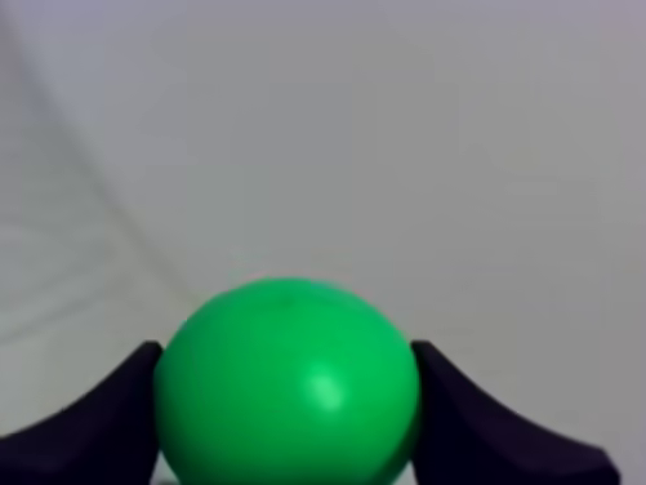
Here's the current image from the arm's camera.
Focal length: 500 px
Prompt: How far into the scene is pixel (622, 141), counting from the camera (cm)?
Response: I'd estimate 37.6 cm.

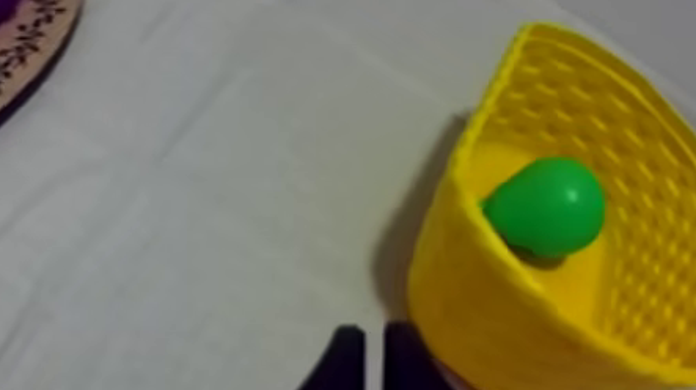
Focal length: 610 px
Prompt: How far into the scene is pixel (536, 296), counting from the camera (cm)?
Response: I'd estimate 22.8 cm.

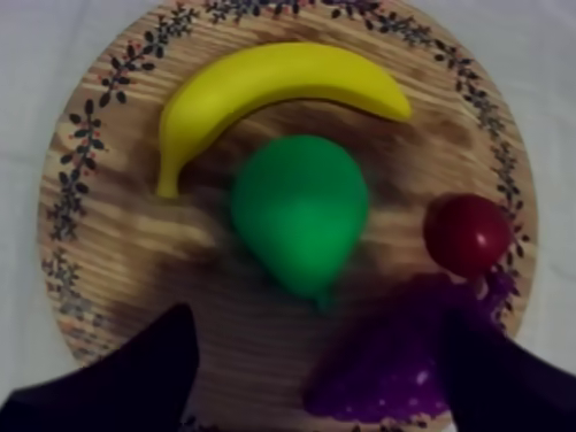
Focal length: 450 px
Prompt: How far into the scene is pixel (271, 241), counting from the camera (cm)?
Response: I'd estimate 21.3 cm.

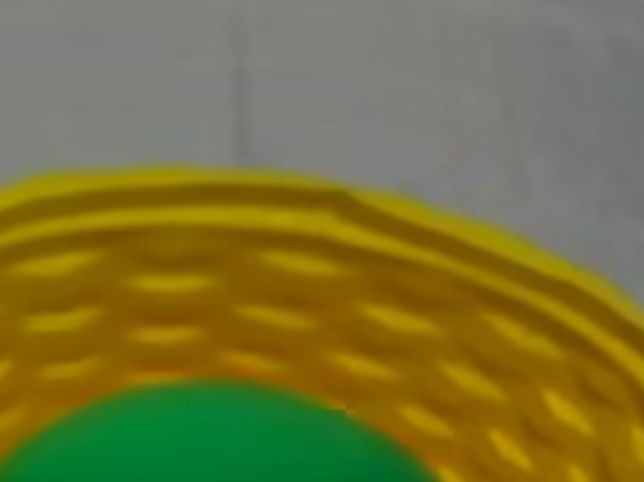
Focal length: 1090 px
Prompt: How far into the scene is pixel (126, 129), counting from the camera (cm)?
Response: I'd estimate 31.8 cm.

